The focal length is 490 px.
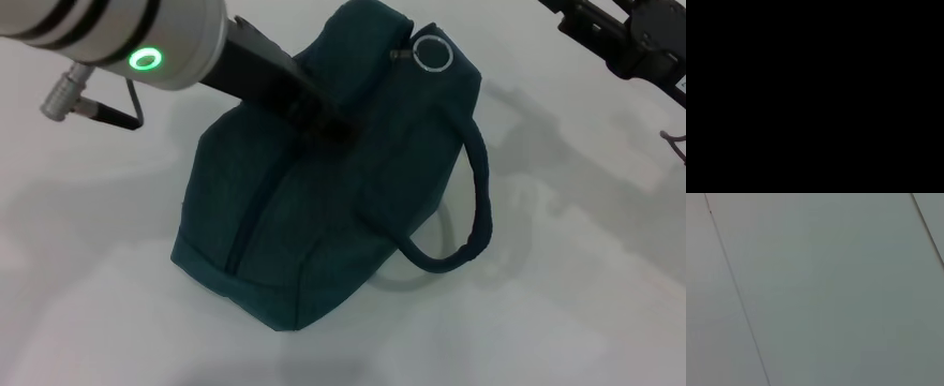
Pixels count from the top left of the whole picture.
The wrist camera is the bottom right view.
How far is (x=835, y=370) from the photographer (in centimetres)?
60.5

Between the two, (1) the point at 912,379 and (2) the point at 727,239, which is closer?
(1) the point at 912,379

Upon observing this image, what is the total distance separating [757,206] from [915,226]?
0.965 ft

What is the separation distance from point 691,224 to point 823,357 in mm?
401

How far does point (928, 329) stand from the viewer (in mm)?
492

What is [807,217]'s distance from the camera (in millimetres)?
630

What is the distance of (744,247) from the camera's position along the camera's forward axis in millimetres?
757

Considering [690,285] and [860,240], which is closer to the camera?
[860,240]

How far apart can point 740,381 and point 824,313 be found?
242 millimetres

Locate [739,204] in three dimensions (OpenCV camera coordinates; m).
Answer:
(-0.110, -0.125, 0.760)

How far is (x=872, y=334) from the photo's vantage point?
55.3 centimetres

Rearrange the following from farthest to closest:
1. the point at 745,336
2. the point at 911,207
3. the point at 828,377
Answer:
the point at 745,336, the point at 828,377, the point at 911,207

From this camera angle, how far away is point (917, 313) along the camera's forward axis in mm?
502

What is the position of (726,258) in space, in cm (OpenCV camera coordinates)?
(-13.8, -4.8, 80.4)

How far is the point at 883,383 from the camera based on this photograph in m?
0.544

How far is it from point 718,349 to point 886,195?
1.445ft

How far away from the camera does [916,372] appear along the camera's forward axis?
50.7 centimetres

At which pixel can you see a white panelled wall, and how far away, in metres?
(861,319), 0.565 metres
